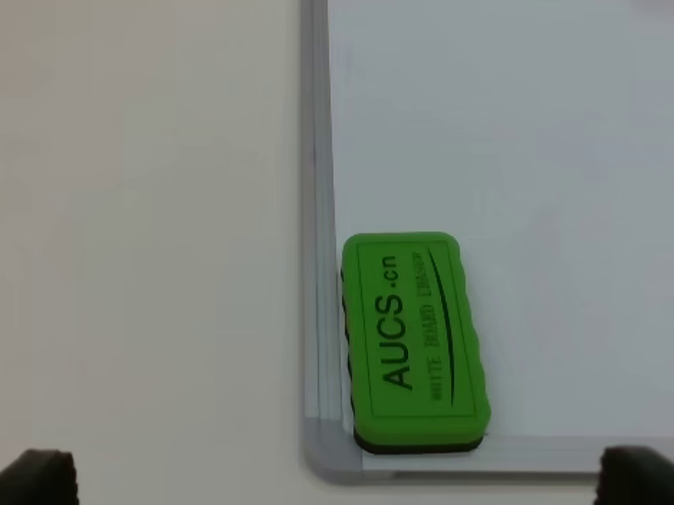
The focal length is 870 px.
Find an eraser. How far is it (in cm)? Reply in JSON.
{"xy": [420, 402], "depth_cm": 35.6}
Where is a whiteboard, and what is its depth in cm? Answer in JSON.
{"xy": [574, 130], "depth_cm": 49.2}
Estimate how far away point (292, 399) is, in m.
0.386
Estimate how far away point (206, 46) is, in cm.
52.8
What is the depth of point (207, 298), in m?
0.417
